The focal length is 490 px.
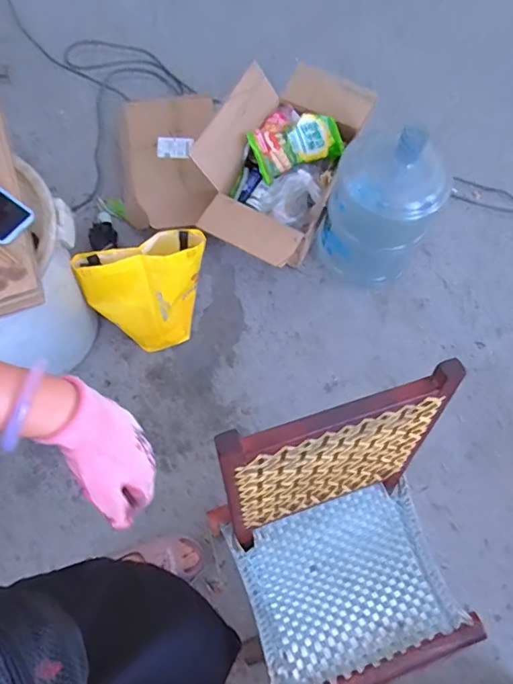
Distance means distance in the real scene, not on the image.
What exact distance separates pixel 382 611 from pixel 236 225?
903 millimetres

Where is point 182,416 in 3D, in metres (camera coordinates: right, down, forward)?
(-0.189, 0.192, 1.265)

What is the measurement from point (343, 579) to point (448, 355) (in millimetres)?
742

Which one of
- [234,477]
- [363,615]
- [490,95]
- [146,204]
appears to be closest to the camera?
[234,477]

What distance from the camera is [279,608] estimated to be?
2.545 ft

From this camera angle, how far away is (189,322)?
52.17 inches

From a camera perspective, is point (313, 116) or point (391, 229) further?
point (313, 116)

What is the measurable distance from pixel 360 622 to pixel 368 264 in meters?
0.821

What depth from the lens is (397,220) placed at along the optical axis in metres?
1.146

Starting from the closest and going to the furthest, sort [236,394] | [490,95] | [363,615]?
[363,615]
[236,394]
[490,95]

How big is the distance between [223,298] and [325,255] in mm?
315

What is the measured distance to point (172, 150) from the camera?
4.698ft

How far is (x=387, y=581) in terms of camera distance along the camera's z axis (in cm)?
79.9

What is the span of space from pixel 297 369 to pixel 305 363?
0.030 metres

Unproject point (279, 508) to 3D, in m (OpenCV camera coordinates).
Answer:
(0.035, 0.250, 0.738)

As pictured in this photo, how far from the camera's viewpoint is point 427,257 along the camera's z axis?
1405 millimetres

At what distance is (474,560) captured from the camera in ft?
3.882

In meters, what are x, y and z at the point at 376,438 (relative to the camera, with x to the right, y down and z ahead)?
(0.154, 0.124, 0.633)

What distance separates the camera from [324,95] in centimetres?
143.6

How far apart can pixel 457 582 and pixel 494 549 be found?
5.08 inches

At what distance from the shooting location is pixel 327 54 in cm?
201.7

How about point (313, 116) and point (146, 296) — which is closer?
point (146, 296)

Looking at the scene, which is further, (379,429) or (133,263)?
(133,263)
